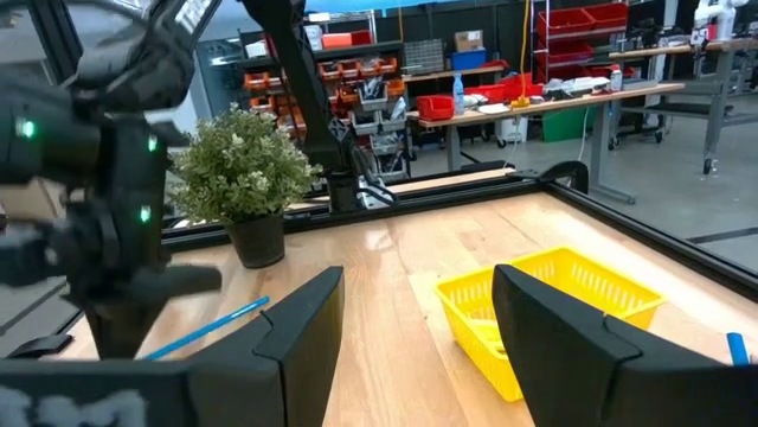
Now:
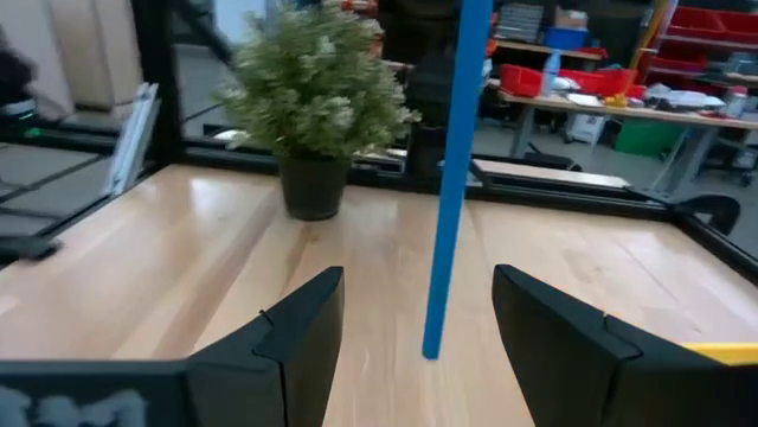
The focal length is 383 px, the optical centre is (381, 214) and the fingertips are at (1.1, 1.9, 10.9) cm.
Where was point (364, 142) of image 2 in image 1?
[283, 197]
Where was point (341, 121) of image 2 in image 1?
[261, 187]
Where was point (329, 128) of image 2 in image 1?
[254, 194]
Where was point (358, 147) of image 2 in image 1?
[280, 202]
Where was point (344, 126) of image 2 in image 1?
[264, 190]
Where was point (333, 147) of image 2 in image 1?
[261, 206]
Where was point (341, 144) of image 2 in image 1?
[265, 203]
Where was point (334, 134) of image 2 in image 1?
[259, 197]
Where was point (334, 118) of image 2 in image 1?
[255, 186]
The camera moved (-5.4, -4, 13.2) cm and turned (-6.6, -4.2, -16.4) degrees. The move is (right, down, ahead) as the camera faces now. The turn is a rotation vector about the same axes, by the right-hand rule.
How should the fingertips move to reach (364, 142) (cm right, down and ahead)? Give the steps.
In image 1: (283, 197)
Lens distortion: small
Without the rotation = (283, 197) rotated by (6.6, 4.2, 16.4) degrees = (326, 130)
Shift in x = 326 - 364 = -38 px
Pixels from centre = 326 - 381 = -55 px
Depth = (focal length * move right - pixels from centre * move ahead) / shift = (383 * (-5.4) - (-55) * 13.2) / (-38) = (-2068.2 - (-726)) / (-38) = -1342.2 / (-38) = 35.3 cm
Right of the camera = (x - centre x) * depth / focal length = (364 - 381) * 35.3 / 383 = -1.6 cm
Down from the camera = (y - centre y) * depth / focal length = (142 - 214) * 35.3 / 383 = -6.6 cm
Offset = (right, down, depth) - fingertips = (-1.6, -6.6, 35.3) - (1.1, 1.9, 10.9) = (-2.7, -8.5, 24.4) cm
Between the fingers? no
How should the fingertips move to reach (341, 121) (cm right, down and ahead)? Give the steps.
In image 1: (261, 187)
Lens distortion: small
Without the rotation = (261, 187) rotated by (6.6, 4.2, 16.4) degrees = (308, 115)
Shift in x = 308 - 341 = -33 px
Pixels from centre = 308 - 381 = -73 px
Depth = (focal length * move right - pixels from centre * move ahead) / shift = (383 * (-5.4) - (-73) * 13.2) / (-33) = (-2068.2 - (-963.6)) / (-33) = -1104.6 / (-33) = 33.5 cm
Right of the camera = (x - centre x) * depth / focal length = (341 - 381) * 33.5 / 383 = -3.5 cm
Down from the camera = (y - centre y) * depth / focal length = (121 - 214) * 33.5 / 383 = -8.1 cm
Offset = (right, down, depth) - fingertips = (-3.5, -8.1, 33.5) - (1.1, 1.9, 10.9) = (-4.6, -10.0, 22.6) cm
Between the fingers? no
